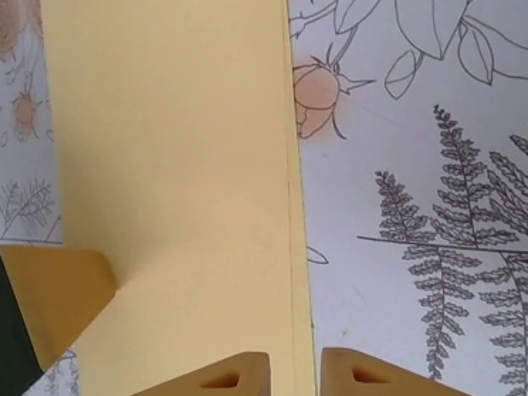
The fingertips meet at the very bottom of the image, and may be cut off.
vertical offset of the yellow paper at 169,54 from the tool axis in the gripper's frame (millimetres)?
Up by 33 millimetres

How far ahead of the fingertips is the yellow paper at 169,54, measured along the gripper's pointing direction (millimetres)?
About 86 millimetres

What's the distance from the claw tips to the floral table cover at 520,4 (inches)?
About 3.0 inches

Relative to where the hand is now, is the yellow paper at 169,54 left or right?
Left

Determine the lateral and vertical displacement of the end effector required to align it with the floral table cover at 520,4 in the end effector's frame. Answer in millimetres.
Right by 40 millimetres, then up by 55 millimetres

